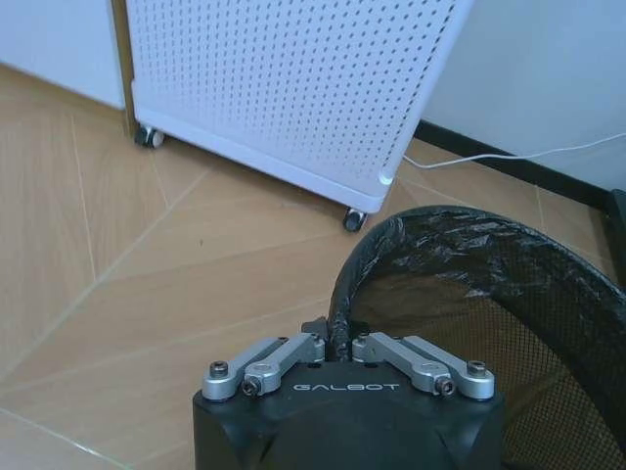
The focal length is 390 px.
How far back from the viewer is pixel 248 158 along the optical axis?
780 millimetres

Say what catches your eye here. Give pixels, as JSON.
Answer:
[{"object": "bin", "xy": [469, 284]}]

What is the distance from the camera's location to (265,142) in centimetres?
74.2

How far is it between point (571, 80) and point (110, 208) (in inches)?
42.68

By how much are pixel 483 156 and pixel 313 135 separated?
629mm

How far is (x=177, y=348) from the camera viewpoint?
563 mm

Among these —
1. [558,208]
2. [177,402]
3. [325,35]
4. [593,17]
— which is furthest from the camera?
[558,208]

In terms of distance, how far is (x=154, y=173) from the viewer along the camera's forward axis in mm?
797

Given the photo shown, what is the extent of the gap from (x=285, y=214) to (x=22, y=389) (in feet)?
1.658

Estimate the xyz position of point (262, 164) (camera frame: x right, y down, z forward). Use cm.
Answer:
(-10.3, -15.1, 77.9)

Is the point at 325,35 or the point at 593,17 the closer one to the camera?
the point at 325,35

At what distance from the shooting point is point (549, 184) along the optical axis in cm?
110.7

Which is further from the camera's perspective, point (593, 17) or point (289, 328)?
point (593, 17)

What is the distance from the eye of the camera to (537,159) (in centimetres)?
108.1

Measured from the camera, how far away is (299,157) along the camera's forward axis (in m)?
0.741

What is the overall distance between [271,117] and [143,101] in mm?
281

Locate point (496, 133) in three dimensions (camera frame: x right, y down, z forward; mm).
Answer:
(512, -298, 1073)

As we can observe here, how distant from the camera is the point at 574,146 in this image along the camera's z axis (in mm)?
1026
